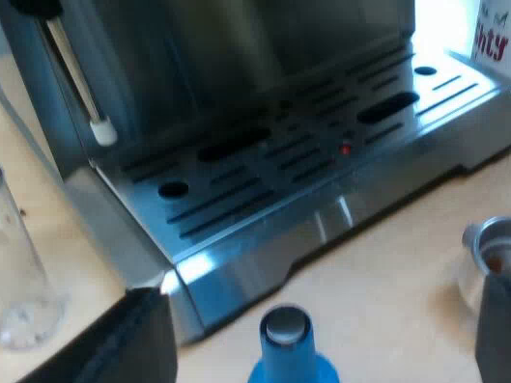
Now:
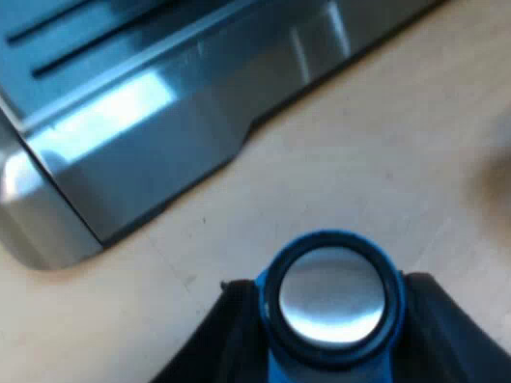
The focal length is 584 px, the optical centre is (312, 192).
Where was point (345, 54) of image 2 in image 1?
[350, 225]
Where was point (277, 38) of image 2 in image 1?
[305, 216]
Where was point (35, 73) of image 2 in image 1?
[180, 236]
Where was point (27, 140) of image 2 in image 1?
[175, 266]
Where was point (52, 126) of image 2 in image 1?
[187, 261]
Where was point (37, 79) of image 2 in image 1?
[181, 238]
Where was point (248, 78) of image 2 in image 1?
[290, 238]
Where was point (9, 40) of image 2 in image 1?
[167, 221]
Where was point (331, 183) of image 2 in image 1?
[342, 304]
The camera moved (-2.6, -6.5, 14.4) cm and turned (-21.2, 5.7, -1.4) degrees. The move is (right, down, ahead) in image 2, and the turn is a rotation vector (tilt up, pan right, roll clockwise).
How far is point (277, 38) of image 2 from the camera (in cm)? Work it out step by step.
Match in image 1: (305, 216)
Lens distortion: small
Without the rotation = (305, 216) rotated by (21.2, -5.7, 1.4) degrees = (246, -9)
Disparity in y = -9 - 38 = -47 px
Pixels from centre = -9 - 192 = -201 px
Depth = (focal length × move down - pixels from centre × move ahead) / disparity = (584 × (-6.5) - (-201) × 14.4) / (-47) = (-3796 - (-2894.4)) / (-47) = -901.6 / (-47) = 19.2 cm
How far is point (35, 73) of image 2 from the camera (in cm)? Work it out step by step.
Match in image 1: (180, 236)
Lens distortion: small
Without the rotation = (180, 236) rotated by (21.2, -5.7, 1.4) degrees = (111, 8)
Disparity in x = 111 - 35 = 76 px
Pixels from centre = 111 - 312 = -201 px
Depth = (focal length × move right - pixels from centre × move ahead) / disparity = (584 × (-2.6) - (-201) × 14.4) / 76 = (-1518.4 - (-2894.4)) / 76 = 1376 / 76 = 18.1 cm
